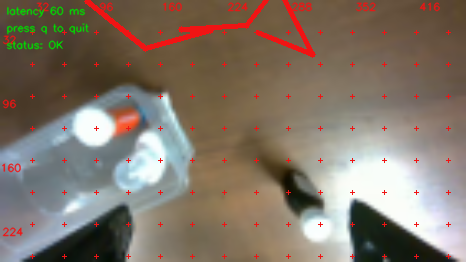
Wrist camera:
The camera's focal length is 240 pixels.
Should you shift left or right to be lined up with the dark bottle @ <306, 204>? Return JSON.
{"result": "right"}
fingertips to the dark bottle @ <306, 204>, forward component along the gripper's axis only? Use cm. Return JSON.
{"result_cm": 14.5}
